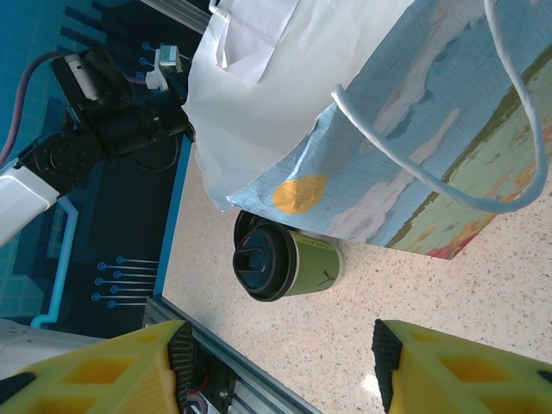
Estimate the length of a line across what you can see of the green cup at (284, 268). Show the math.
Physical span: about 12.9 cm
Opposite edges: (235, 250), (332, 286)
Span in pixels = sqrt((332 - 235)^2 + (286 - 250)^2) = 103 px
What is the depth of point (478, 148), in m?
0.217
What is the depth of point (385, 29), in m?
0.263
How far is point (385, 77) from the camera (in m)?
0.137
